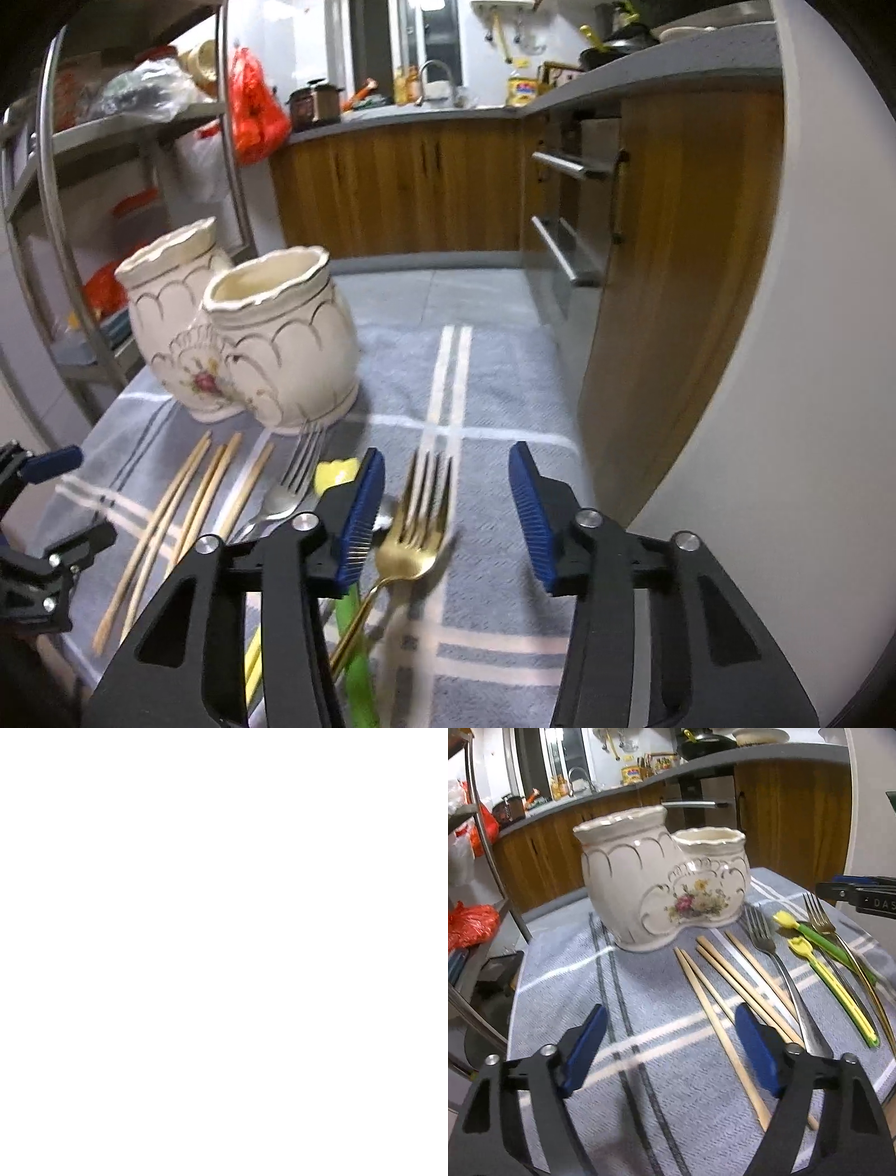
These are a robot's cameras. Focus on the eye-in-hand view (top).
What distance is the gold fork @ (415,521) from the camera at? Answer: Roughly 14.2 cm from the viewpoint.
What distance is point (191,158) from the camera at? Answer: Roughly 65.6 cm from the viewpoint.
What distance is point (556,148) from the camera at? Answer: Roughly 75.0 cm from the viewpoint.
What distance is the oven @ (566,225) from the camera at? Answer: Roughly 74.9 cm from the viewpoint.
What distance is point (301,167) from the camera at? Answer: Roughly 131.3 cm from the viewpoint.
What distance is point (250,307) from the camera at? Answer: Roughly 14.5 cm from the viewpoint.
